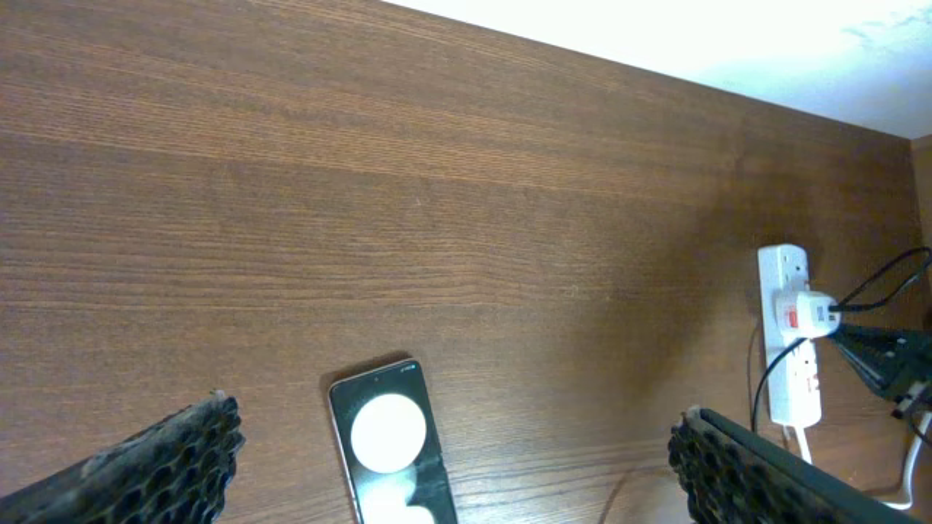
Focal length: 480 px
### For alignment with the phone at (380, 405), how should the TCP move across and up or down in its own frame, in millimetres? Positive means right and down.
[-63, 176]

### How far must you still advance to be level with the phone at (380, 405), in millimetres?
196

